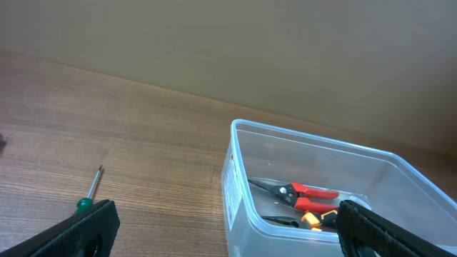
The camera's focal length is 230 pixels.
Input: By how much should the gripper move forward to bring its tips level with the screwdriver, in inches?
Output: Approx. 5 inches.
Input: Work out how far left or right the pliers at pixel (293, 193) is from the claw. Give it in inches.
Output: Roughly 4 inches right.
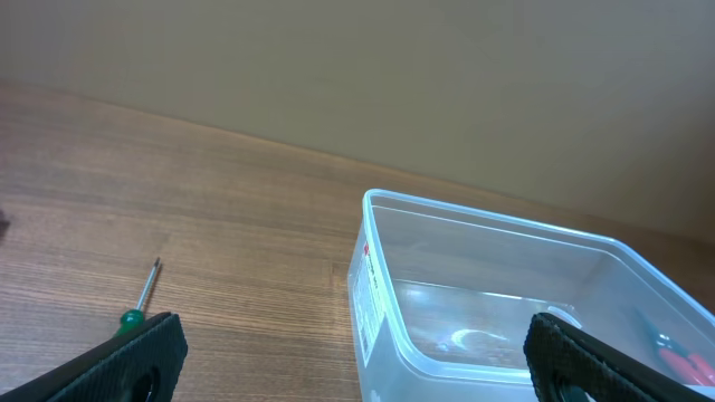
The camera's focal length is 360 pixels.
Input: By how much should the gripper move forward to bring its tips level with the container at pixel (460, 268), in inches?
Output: Approx. 10 inches.
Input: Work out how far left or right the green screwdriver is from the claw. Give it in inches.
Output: Roughly 6 inches left.
